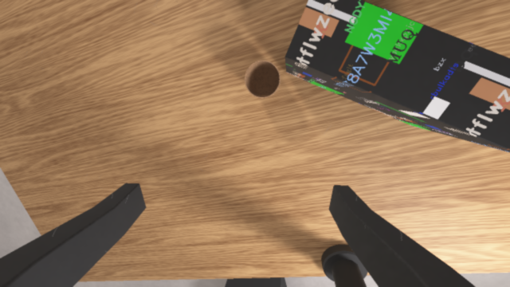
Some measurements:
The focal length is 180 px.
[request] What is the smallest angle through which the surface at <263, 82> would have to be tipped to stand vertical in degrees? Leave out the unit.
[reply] 90
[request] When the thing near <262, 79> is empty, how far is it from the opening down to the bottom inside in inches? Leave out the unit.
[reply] 1.9
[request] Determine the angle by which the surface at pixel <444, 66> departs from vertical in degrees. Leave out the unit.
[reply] 90
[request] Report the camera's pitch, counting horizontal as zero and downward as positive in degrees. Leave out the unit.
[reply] 71
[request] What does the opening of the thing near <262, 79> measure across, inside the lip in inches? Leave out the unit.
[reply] 2.1
